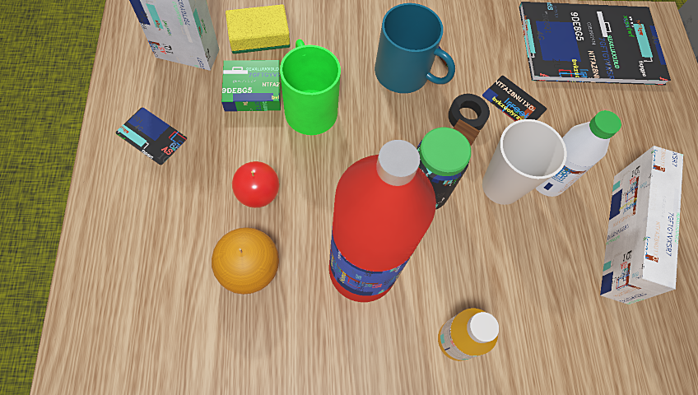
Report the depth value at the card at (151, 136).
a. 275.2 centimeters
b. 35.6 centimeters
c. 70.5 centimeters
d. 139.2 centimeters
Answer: c. 70.5 centimeters
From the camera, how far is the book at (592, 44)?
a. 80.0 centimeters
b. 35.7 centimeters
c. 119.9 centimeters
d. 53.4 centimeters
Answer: a. 80.0 centimeters
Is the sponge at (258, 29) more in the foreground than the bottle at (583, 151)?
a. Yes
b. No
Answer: b. No
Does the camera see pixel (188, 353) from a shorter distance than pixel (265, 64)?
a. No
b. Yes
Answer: b. Yes
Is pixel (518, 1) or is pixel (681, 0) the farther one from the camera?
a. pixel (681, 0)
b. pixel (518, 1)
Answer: a. pixel (681, 0)
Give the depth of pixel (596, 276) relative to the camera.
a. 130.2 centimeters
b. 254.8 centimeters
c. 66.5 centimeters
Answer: c. 66.5 centimeters
